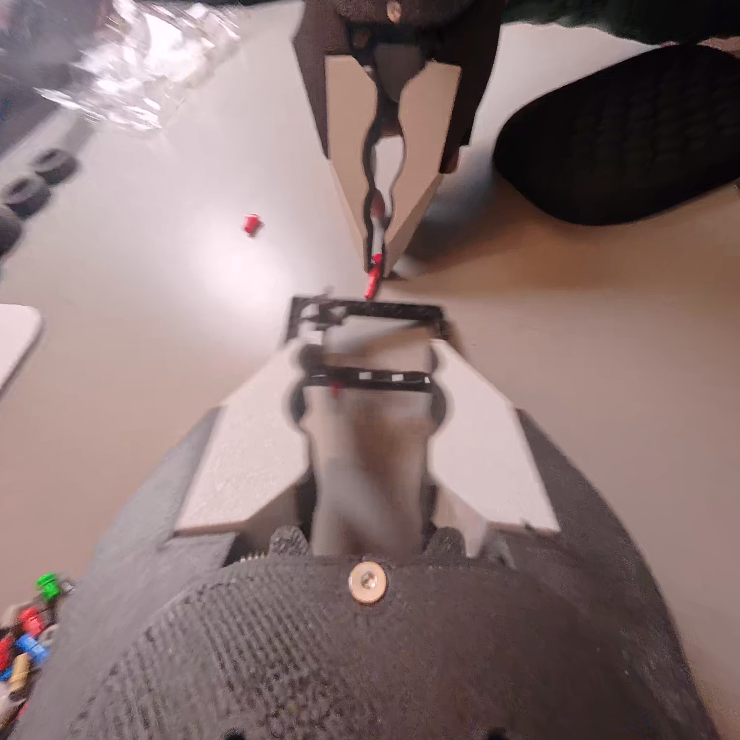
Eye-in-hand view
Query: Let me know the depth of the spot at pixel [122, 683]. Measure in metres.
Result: 0.040 m.
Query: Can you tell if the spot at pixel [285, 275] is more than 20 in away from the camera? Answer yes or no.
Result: No.
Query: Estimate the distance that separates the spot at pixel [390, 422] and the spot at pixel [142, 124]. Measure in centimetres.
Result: 42.3 cm.
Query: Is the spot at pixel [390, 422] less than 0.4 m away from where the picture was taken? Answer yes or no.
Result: Yes.
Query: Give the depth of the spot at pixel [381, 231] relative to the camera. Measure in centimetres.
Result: 22.2 cm.
